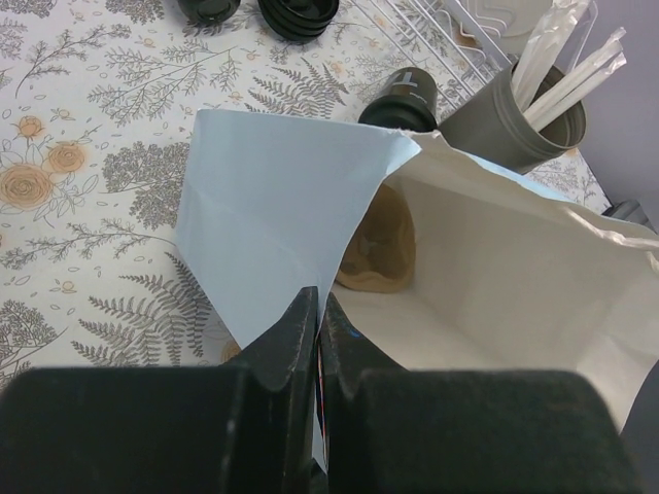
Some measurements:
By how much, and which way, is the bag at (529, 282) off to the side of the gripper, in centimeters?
right by 13.9 centimeters

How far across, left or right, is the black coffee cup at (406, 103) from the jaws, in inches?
right by 3.4 inches

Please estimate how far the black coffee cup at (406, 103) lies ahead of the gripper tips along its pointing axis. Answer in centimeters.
around 30.1 centimeters

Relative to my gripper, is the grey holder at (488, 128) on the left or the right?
right

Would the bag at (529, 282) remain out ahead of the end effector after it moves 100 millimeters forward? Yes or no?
no

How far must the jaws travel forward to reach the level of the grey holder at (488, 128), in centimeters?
around 27.5 centimeters

